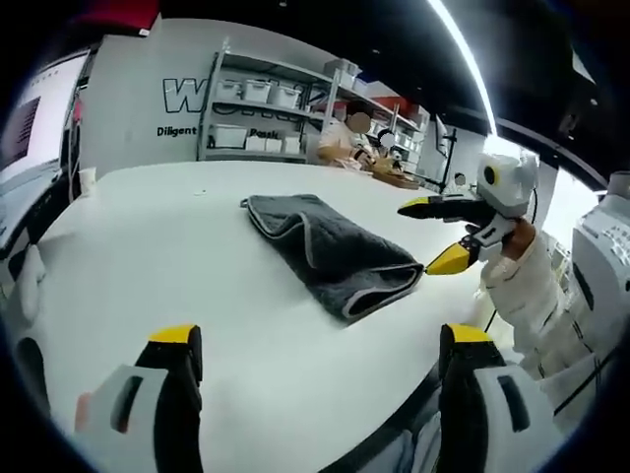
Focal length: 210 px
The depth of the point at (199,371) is 73 millimetres.
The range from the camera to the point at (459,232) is 674 millimetres.
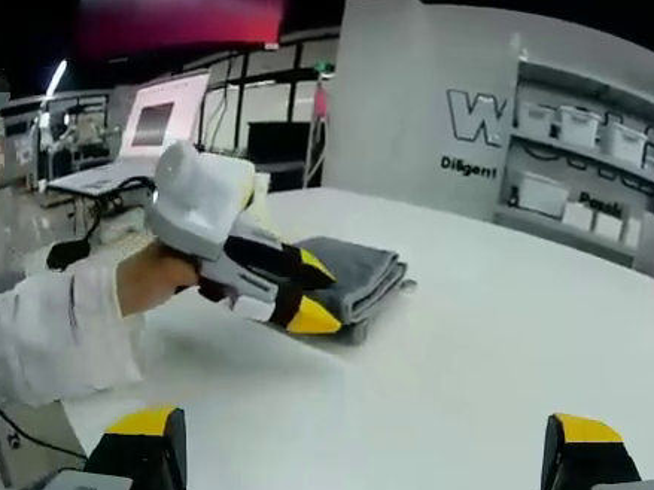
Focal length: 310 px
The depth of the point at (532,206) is 1948 millimetres.
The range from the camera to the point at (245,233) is 299 millimetres.
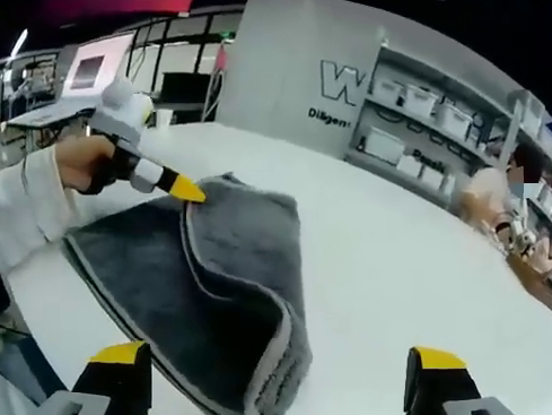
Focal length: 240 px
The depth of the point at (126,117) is 230 millimetres.
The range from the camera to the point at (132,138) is 252 millimetres.
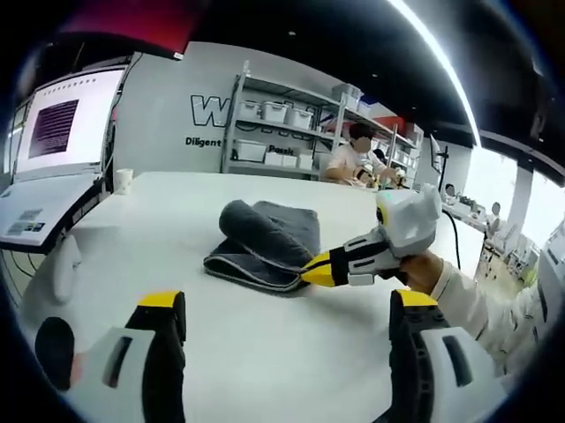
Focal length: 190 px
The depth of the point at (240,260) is 279 millimetres.
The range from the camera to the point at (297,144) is 2760 millimetres.
